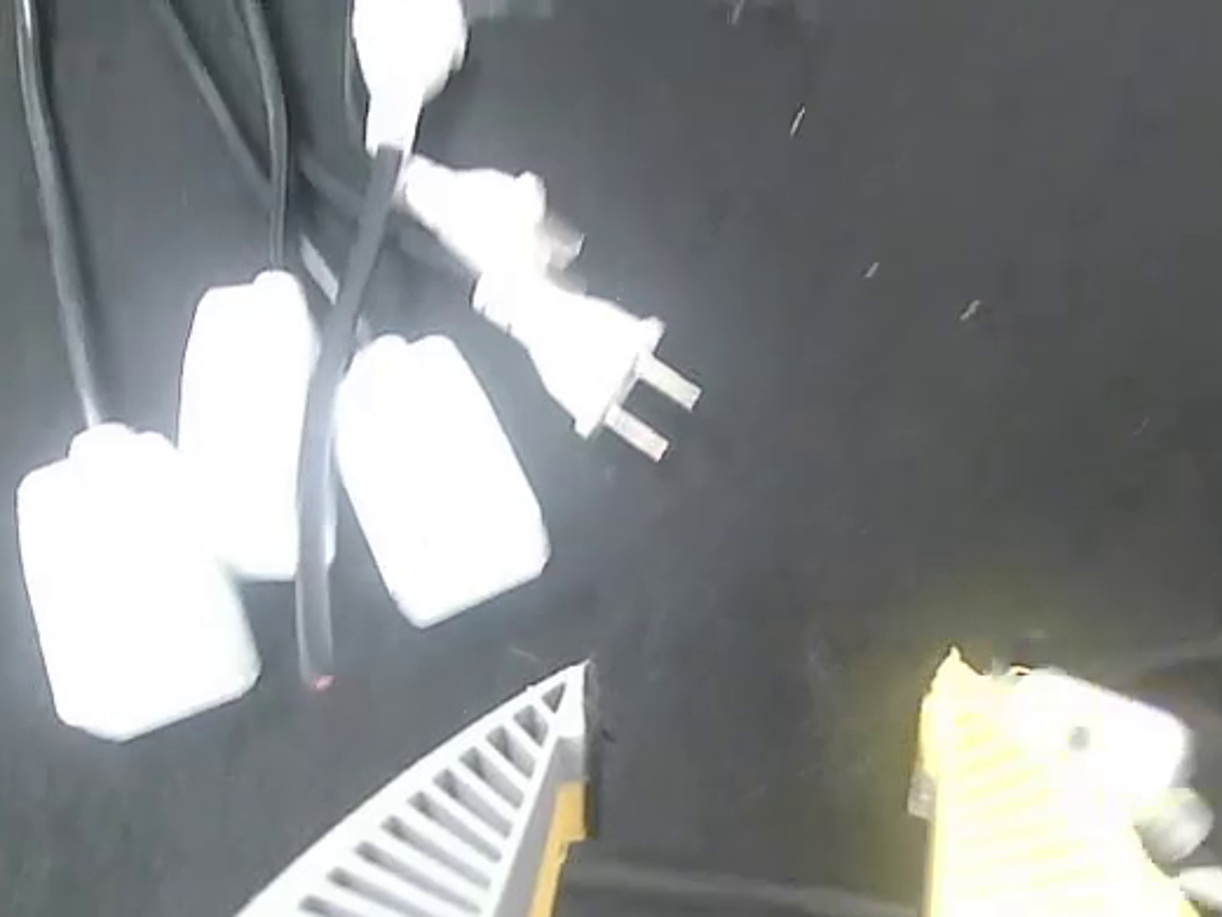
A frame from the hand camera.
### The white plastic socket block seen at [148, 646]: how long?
Approximately 2.3 in.

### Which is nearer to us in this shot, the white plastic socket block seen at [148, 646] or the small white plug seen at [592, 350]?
That would be the white plastic socket block.

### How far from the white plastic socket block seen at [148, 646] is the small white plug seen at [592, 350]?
About 3.9 in, straight-line.

